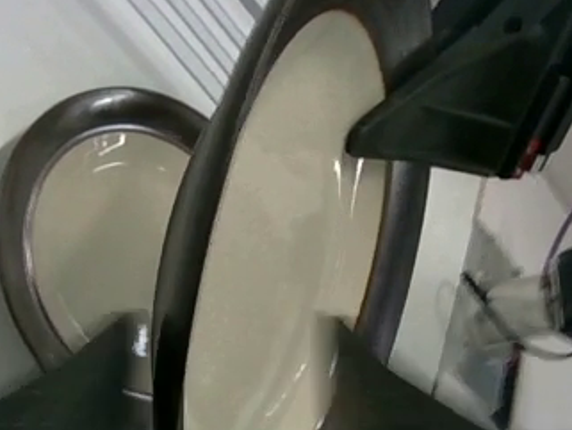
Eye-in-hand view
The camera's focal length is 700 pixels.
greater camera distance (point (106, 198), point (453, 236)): Point (453, 236).
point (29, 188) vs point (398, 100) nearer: Point (398, 100).
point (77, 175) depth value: 0.432 meters.
